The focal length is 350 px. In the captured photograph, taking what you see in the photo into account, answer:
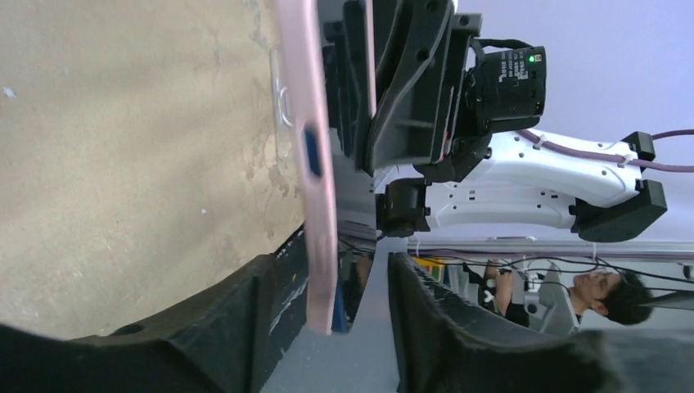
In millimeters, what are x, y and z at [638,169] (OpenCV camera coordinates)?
(309, -33, 375)

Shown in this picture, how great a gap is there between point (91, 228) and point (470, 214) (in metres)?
0.428

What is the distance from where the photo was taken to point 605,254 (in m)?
0.752

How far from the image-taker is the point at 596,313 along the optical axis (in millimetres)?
1483

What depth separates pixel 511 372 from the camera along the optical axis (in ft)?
0.158

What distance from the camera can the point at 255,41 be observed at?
423 mm

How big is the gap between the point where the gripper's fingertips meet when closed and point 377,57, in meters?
0.124

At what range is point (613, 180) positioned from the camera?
0.365 m

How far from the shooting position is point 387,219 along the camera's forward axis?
541mm

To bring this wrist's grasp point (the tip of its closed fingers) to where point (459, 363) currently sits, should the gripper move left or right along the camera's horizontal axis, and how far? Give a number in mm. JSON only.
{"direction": "right", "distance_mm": 27}

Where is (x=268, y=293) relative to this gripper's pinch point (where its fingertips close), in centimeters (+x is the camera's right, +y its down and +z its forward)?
(-2.4, 1.0, -1.6)

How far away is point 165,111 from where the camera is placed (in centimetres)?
30.9

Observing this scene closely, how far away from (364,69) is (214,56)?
0.259 metres

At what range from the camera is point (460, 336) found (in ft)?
0.208

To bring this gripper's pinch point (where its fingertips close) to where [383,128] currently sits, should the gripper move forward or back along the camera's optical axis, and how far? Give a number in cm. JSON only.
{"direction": "forward", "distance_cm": 3.0}

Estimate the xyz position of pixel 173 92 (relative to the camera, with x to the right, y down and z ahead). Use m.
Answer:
(-0.163, -0.097, 0.318)

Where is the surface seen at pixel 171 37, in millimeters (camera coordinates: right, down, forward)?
(-165, -148, 318)

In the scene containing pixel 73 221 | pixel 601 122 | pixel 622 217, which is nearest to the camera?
pixel 73 221

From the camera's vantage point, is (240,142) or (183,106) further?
(240,142)

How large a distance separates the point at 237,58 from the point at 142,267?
244mm

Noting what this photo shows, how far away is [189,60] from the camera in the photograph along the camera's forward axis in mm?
334

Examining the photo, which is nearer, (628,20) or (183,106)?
(183,106)

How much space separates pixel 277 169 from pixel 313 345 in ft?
0.838

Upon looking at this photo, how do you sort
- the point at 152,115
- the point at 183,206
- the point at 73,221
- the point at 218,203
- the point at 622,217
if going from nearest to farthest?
the point at 73,221, the point at 152,115, the point at 183,206, the point at 218,203, the point at 622,217

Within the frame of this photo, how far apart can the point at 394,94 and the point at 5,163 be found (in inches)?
9.29

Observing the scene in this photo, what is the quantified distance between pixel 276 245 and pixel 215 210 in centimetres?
10.9
